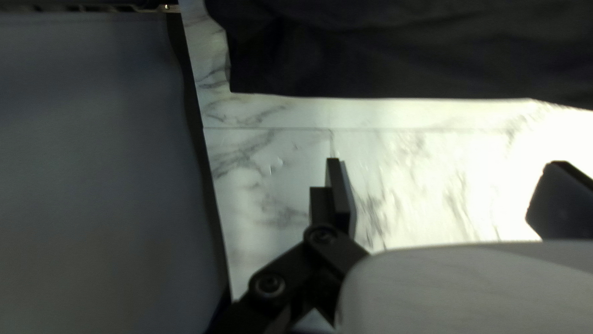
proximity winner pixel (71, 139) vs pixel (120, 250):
Pixel (71, 139).
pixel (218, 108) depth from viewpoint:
391 millimeters.
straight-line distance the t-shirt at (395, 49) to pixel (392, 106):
56 millimeters.
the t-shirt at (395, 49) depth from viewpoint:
306 millimeters.
